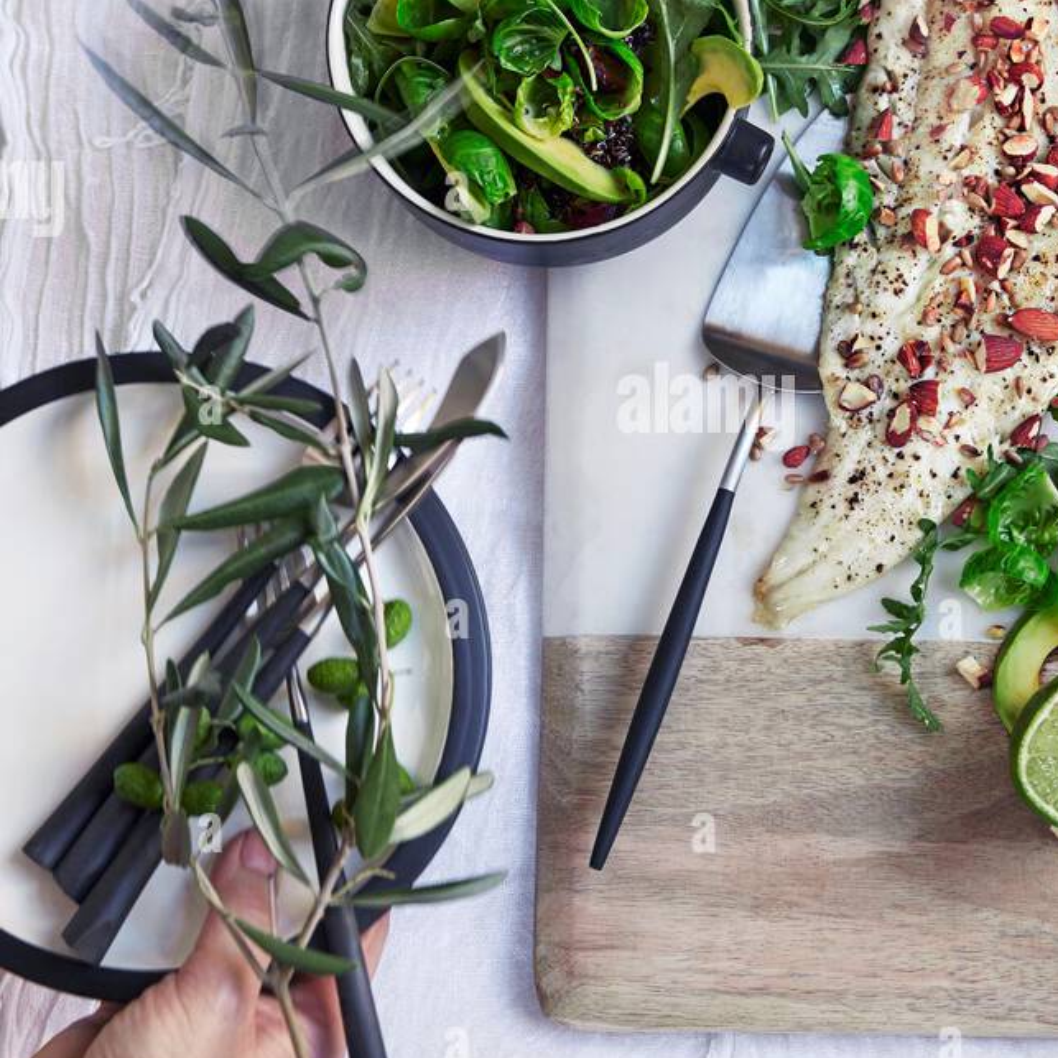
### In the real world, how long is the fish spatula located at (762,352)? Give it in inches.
9.5 in

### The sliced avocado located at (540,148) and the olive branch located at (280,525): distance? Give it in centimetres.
13.0 cm

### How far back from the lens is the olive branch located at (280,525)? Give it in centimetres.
64.0 cm

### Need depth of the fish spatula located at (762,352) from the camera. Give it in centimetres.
72.5 cm

